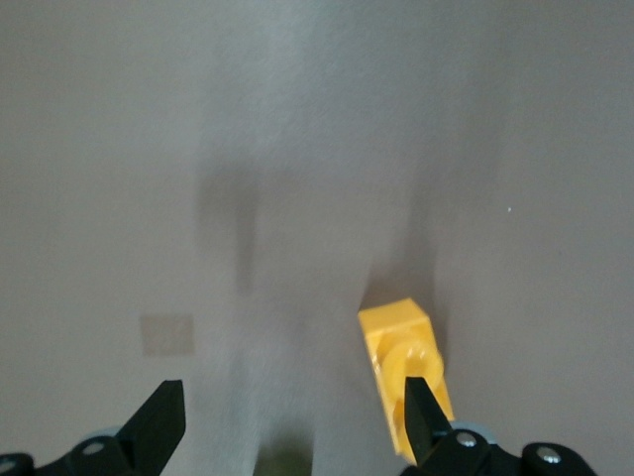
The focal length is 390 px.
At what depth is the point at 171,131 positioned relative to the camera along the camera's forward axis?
20.0cm

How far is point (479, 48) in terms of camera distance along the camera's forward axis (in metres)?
0.200

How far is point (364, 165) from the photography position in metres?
0.204

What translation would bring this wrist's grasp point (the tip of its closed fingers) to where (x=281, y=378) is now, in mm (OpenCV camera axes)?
(-11, 13, 49)

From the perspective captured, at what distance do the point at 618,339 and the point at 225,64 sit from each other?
10.37 inches

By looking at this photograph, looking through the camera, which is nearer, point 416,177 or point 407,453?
point 407,453

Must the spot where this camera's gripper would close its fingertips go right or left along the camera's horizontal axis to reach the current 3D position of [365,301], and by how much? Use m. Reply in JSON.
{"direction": "right", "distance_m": 0.035}

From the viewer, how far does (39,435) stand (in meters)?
0.214

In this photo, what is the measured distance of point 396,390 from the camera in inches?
6.73

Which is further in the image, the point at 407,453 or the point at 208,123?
the point at 208,123

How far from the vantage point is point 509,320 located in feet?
0.699

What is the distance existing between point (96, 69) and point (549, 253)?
0.260m

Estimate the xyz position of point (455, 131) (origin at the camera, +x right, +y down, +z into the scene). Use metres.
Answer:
(0.072, -0.059, 0.203)

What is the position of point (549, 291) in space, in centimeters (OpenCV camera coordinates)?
(12.8, 2.7, 21.2)

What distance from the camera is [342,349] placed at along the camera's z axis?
0.213m

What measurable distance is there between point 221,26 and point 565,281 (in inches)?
9.05

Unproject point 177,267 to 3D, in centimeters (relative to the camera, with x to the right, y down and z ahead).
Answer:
(-7.7, 1.3, 20.7)

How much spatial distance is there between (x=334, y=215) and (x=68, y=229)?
5.60 inches

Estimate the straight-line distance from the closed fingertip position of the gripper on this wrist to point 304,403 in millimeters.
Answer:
58

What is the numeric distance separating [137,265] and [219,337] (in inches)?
2.33

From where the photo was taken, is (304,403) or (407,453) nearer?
(407,453)

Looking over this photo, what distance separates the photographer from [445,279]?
0.690 ft

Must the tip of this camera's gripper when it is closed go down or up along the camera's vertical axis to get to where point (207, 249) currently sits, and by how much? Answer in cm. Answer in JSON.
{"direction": "up", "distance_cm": 5.8}

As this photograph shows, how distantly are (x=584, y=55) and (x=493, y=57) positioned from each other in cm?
4.8

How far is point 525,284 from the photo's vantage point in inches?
8.32
